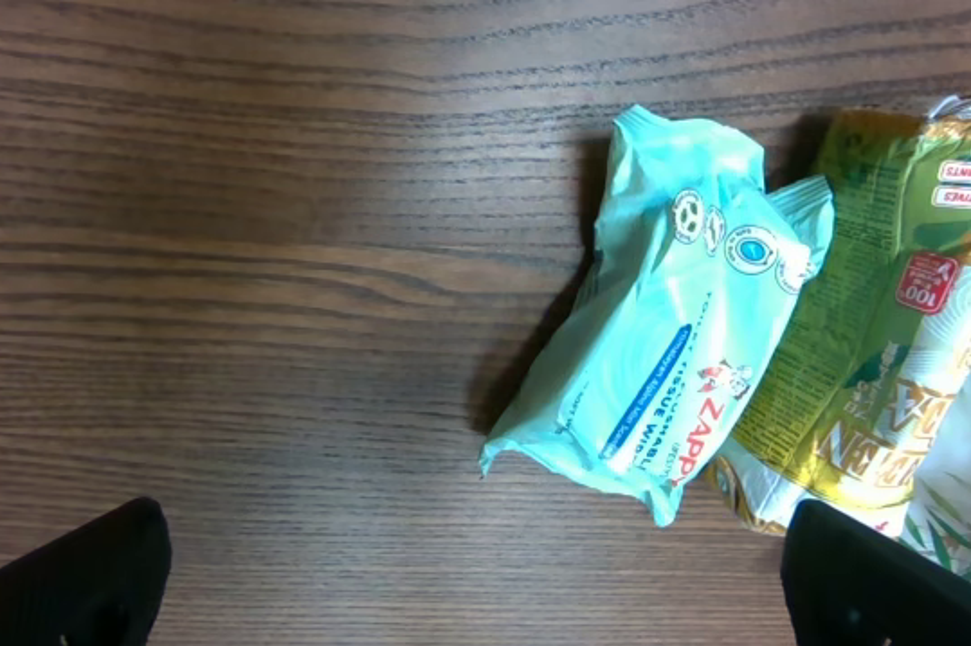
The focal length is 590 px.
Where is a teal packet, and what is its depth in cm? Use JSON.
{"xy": [645, 375], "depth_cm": 17.2}
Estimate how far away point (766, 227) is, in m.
0.161
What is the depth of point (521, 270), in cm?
19.2
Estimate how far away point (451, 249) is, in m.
0.188
